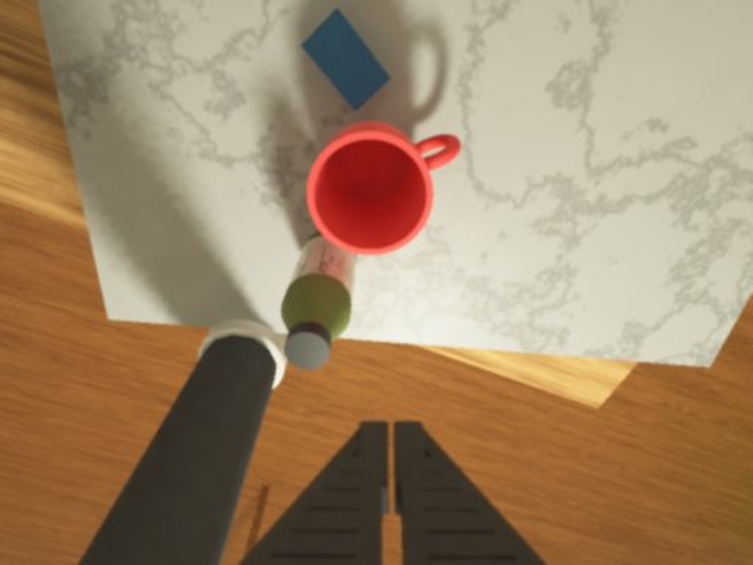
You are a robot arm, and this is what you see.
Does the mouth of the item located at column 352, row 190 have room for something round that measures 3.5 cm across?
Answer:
yes
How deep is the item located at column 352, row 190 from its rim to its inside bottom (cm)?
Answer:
about 9.4 cm
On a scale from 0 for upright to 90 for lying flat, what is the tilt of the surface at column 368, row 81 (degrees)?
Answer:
about 90 degrees
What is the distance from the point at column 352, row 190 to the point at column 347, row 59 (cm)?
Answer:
about 10.3 cm
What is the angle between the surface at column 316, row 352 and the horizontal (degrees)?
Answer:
about 0 degrees
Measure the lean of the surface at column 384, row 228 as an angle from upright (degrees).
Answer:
about 2 degrees
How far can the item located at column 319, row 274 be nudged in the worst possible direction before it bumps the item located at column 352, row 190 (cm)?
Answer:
about 2.8 cm
